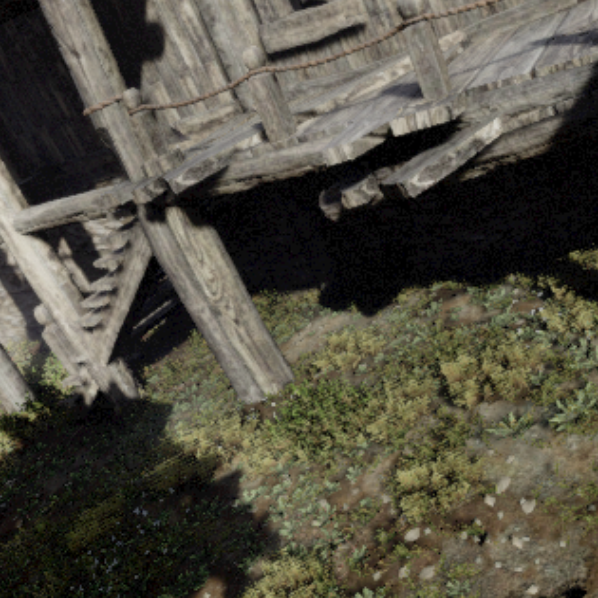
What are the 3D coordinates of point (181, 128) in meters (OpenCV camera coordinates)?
(-1.50, -2.32, 8.90)

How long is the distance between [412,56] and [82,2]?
337 centimetres

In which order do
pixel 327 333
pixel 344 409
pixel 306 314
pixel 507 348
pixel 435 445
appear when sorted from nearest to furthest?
pixel 435 445
pixel 507 348
pixel 344 409
pixel 327 333
pixel 306 314

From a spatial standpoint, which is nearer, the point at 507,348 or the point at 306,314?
the point at 507,348

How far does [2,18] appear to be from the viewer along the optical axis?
6.70 metres

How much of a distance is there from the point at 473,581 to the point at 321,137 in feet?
12.4

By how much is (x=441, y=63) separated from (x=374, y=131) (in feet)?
2.55

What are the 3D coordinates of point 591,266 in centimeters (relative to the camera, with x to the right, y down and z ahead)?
(328, -36, 632)

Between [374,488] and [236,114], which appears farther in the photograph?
[236,114]

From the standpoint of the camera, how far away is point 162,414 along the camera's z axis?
8.36 metres

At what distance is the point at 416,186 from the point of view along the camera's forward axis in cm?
436

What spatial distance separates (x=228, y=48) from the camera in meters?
7.88

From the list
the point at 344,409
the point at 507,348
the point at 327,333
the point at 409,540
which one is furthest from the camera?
the point at 327,333

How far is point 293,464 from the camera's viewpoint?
6119mm

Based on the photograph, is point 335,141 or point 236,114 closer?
point 335,141

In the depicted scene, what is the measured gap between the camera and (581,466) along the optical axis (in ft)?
14.2

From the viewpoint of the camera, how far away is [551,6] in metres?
5.91

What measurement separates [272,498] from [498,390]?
92.7 inches

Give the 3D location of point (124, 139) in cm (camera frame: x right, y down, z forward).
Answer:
(-163, -156, 652)

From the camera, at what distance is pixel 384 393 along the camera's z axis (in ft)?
20.9

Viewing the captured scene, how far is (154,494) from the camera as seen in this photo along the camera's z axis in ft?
22.4

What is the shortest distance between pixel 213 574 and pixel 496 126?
4417mm

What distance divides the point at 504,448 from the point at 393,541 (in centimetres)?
119
